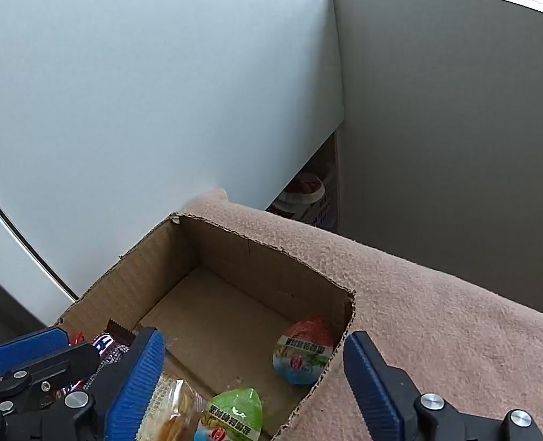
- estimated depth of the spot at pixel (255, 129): 455 mm
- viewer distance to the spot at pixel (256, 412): 181 mm
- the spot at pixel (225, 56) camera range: 362 mm
